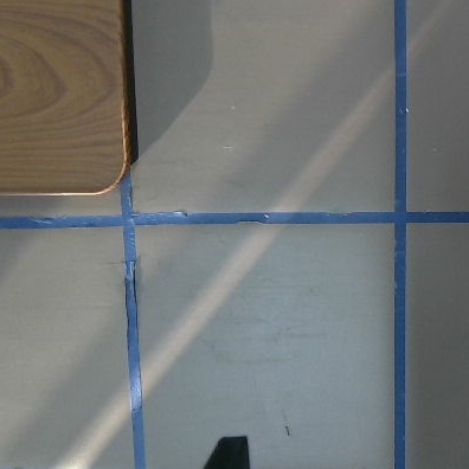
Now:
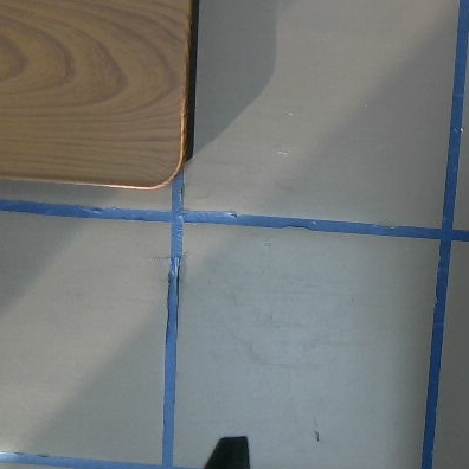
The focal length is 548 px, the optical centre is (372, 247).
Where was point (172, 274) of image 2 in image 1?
[128, 278]
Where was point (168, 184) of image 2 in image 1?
[115, 188]
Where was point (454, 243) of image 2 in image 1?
[408, 225]
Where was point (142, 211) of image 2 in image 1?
[93, 217]
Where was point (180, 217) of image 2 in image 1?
[131, 220]
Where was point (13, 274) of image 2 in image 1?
out of view
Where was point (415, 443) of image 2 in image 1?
[386, 430]
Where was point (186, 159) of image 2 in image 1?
[132, 161]
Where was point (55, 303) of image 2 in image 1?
[14, 317]
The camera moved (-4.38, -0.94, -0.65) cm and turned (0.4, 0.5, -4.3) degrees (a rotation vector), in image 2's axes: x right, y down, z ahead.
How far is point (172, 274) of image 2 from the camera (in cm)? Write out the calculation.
Match in image 1: (128, 278)
Lens distortion: small
Corrected for the turn = (128, 278) rotated by (-0.4, -0.5, 4.3) degrees = (120, 263)
Shift in x = 120 − 172 = -52 px
Pixels from centre = 120 − 372 = -252 px
Depth = (focal length × move right − pixels from centre × move ahead) ÷ shift = (548 × (-4.38) − (-252) × (-0.65)) ÷ (-52) = (-2400.24 − 163.8) ÷ (-52) = -2564.04 ÷ (-52) = 49.3 cm
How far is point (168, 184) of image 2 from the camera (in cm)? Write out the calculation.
Match in image 1: (115, 188)
Lens distortion: small
Corrected for the turn = (115, 188) rotated by (-0.4, -0.5, 4.3) degrees = (114, 172)
Shift in x = 114 − 168 = -54 px
Pixels from centre = 114 − 372 = -258 px
Depth = (focal length × move right − pixels from centre × move ahead) ÷ shift = (548 × (-4.38) − (-258) × (-0.65)) ÷ (-54) = (-2400.24 − 167.7) ÷ (-54) = -2567.94 ÷ (-54) = 47.6 cm
